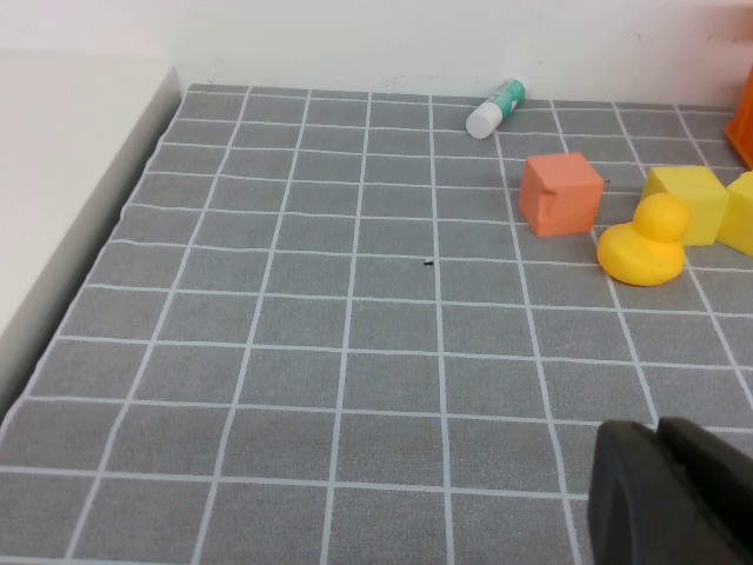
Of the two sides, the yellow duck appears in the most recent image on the right.
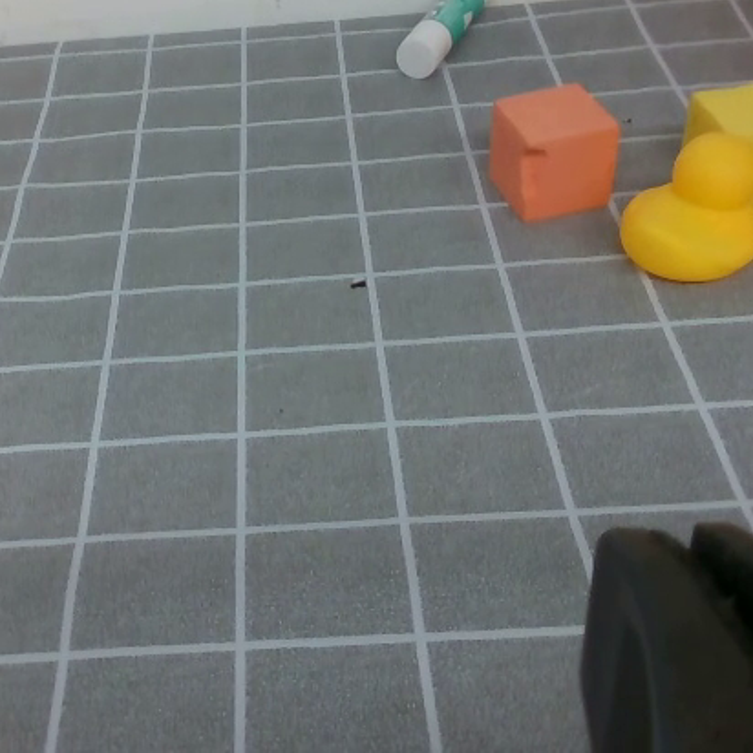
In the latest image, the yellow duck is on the right.
